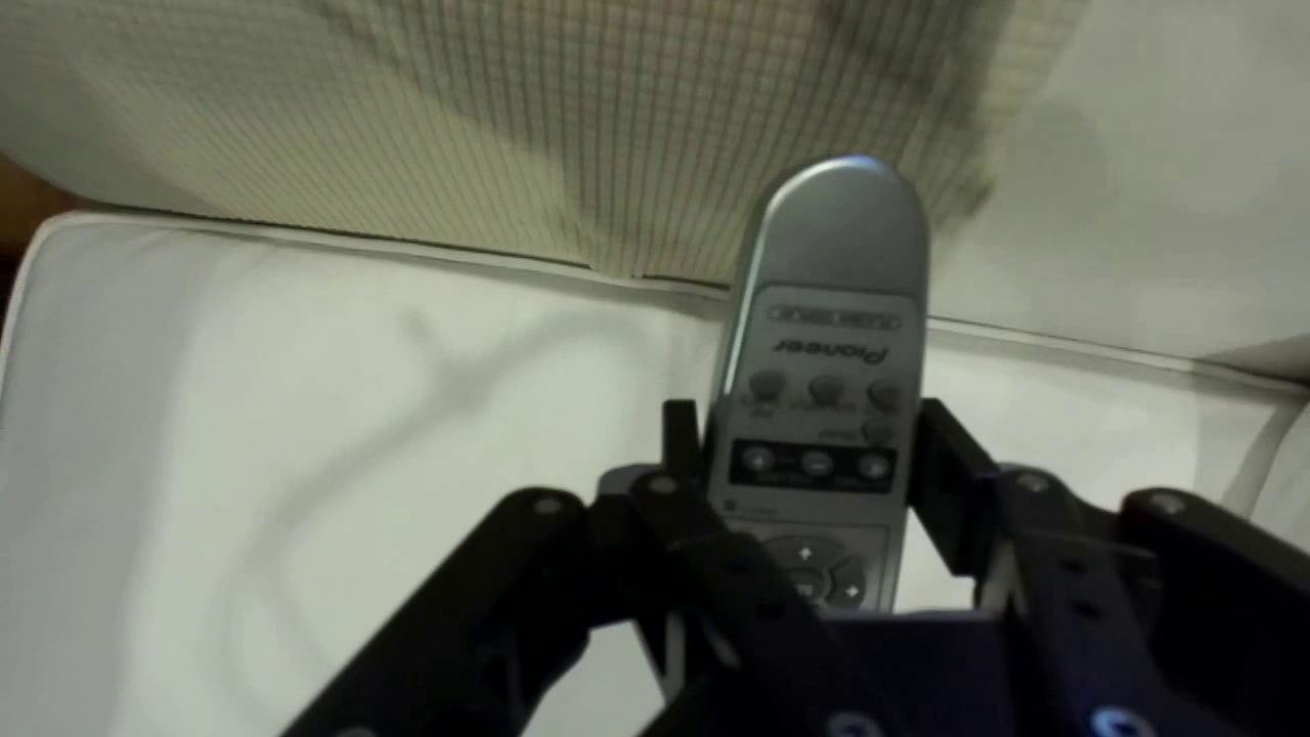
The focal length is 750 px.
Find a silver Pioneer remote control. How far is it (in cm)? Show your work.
Pixel: (821, 356)
Endpoints: (717, 369), (919, 391)
Apparent span = √((919 − 717)² + (391 − 369)²) = 203 px
Actual span ≈ 4.1 cm
Depth = focal length × actual span ÷ apparent span = 750 × 4.1 ÷ 203 = 15.1 cm
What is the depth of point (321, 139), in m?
0.316
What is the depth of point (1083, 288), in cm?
36.6
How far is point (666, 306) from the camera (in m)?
0.412
